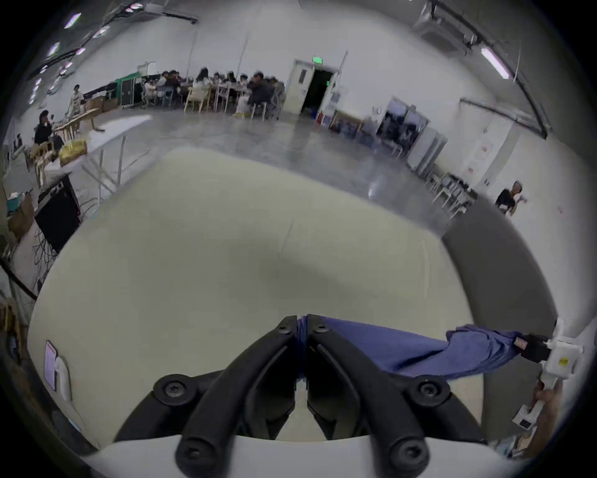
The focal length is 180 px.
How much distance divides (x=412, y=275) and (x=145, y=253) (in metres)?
1.031

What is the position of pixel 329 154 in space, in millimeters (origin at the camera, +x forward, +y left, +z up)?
(3101, -579, 1624)

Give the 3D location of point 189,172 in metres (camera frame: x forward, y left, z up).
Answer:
(0.725, 0.540, 0.330)

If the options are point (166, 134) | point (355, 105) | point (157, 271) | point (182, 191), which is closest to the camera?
point (157, 271)

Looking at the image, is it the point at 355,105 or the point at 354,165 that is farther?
the point at 355,105

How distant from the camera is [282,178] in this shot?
35.86 inches

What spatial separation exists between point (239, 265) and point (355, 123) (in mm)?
6059

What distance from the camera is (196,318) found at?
1.173ft

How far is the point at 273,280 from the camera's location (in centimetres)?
49.6

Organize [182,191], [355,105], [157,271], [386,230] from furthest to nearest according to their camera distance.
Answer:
[355,105], [386,230], [182,191], [157,271]

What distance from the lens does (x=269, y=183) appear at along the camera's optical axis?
83.6cm

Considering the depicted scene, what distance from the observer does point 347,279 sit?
1.886ft

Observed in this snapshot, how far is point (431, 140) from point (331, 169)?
4717 millimetres

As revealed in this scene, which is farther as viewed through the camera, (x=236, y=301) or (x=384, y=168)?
(x=384, y=168)

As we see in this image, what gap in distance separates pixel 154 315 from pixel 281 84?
5143 mm

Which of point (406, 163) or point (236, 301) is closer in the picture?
point (236, 301)

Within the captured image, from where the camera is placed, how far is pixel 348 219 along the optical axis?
32.08 inches

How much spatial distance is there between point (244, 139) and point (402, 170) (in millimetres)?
4631

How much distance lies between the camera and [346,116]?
467.8 cm

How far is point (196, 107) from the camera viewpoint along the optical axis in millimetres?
3401

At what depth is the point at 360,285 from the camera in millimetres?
574

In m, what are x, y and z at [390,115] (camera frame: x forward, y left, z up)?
(4.637, -3.191, 4.332)

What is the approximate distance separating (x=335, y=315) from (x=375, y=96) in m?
6.743
